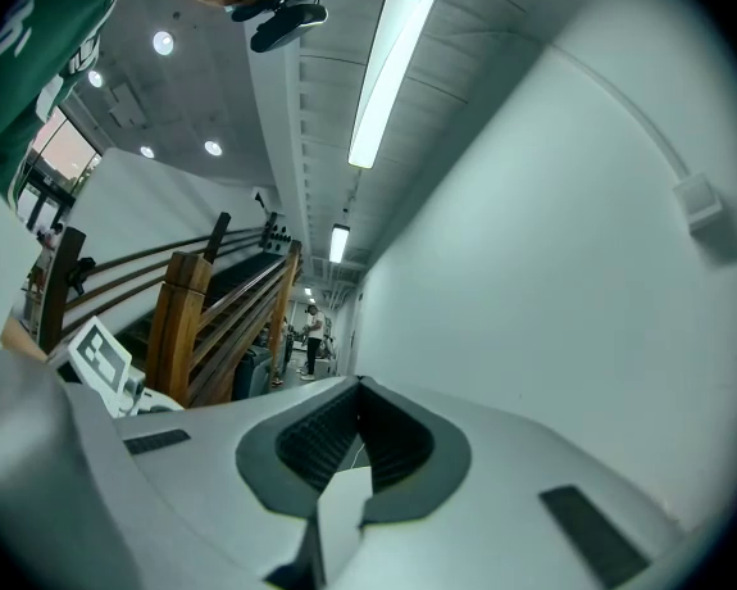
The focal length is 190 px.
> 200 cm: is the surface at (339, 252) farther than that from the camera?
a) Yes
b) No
a) Yes
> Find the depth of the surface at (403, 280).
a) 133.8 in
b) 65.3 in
b) 65.3 in
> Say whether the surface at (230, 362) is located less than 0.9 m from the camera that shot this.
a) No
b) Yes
a) No
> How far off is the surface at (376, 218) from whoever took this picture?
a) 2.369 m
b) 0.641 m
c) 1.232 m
a) 2.369 m
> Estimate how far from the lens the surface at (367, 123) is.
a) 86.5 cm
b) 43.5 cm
a) 86.5 cm
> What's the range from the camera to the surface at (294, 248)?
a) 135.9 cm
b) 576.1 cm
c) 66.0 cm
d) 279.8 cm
d) 279.8 cm
